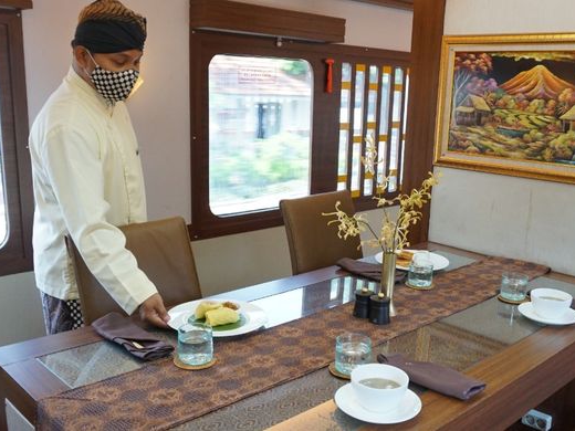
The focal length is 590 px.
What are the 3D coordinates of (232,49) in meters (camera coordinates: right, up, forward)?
(-0.30, 0.91, 3.28)

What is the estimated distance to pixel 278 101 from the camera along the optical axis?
144 inches

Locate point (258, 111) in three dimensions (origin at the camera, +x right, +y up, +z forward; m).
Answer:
(-0.17, 0.63, 3.59)

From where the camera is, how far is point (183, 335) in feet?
4.81

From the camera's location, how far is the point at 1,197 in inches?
103

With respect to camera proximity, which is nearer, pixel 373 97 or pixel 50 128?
pixel 50 128

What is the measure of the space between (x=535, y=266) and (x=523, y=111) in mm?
627

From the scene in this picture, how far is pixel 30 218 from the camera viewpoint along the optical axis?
2679 mm

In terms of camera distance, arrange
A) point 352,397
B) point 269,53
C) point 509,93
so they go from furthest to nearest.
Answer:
point 269,53 → point 509,93 → point 352,397

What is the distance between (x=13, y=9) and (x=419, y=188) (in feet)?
6.18

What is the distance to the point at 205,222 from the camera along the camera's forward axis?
132 inches

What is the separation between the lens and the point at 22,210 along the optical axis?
2.65 m

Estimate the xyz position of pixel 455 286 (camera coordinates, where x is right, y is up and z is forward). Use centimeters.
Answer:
(60, -26, 211)

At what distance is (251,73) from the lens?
11.4ft

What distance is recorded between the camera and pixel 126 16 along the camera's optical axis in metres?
1.95

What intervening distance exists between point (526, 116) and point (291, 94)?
67.5 inches

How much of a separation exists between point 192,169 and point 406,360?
204 cm

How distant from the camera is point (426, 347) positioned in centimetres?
161

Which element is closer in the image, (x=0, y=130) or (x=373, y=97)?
(x=0, y=130)

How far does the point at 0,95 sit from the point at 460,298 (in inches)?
79.1

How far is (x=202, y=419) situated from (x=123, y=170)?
44.6 inches

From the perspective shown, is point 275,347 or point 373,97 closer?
point 275,347

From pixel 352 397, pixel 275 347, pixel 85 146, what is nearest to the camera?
pixel 352 397
